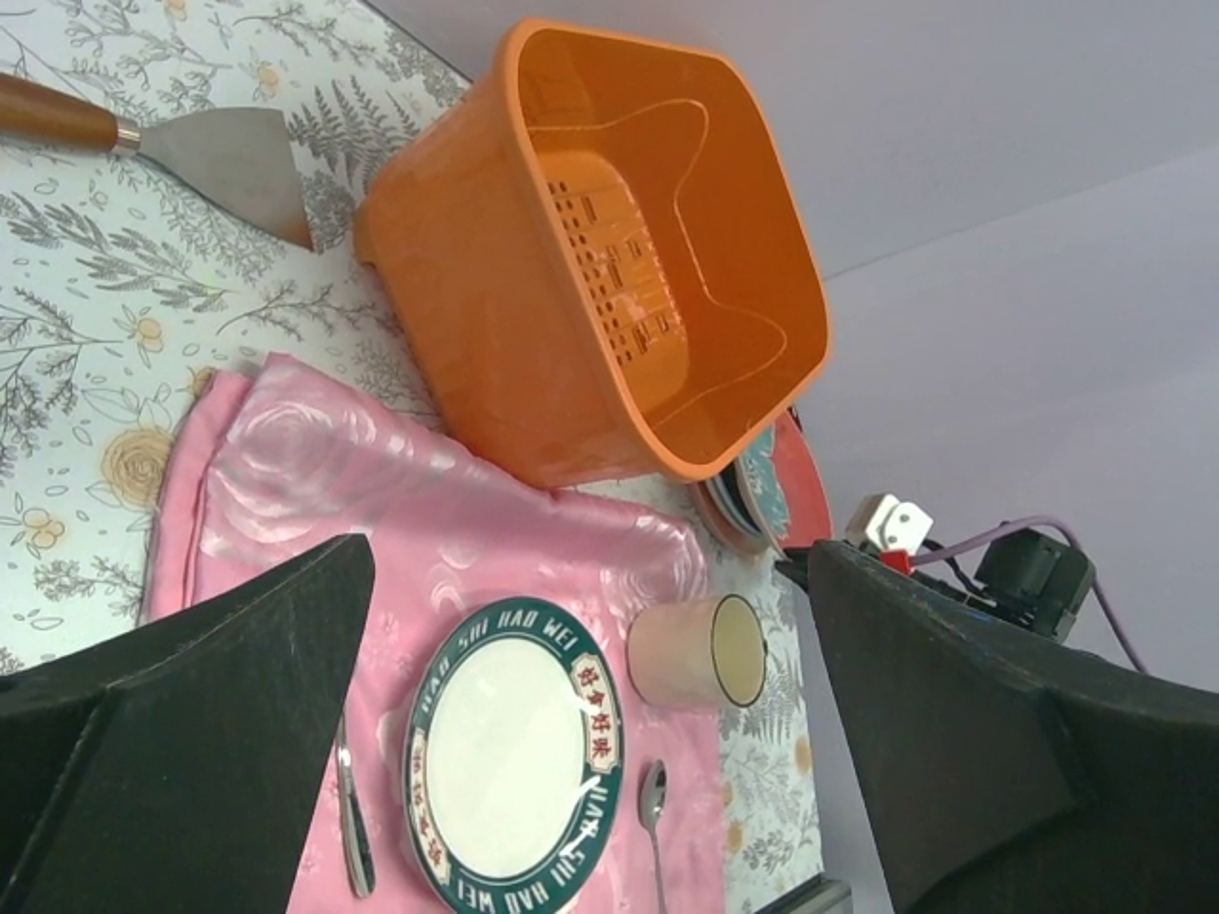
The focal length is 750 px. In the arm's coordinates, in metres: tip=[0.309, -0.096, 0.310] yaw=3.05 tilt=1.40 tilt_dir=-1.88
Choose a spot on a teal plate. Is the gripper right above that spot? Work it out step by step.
Teal plate: pixel (515, 756)
Going straight down, the gripper lands at: (57, 673)
Error right in the picture ≈ 0.272 m
Error up in the picture ≈ -0.020 m
Picture right, in the arm's axes = (cos(yaw), sin(yaw)) = (cos(3.05), sin(3.05)) = (-0.996, 0.091)
Picture up, in the arm's axes = (-sin(yaw), cos(yaw)) = (-0.091, -0.996)
Move = error right · picture right + error up · picture up = 0.272 · (-0.996, 0.091) + (-0.020) · (-0.091, -0.996) = (-0.269, 0.045) m
New position = tip + move = (0.309, -0.096) + (-0.269, 0.045) = (0.040, -0.051) m
Distance to move = √((-0.269)² + 0.045²) = 0.273 m
Lined up (within 0.02 m)? 0.273 ≥ 0.02, so no
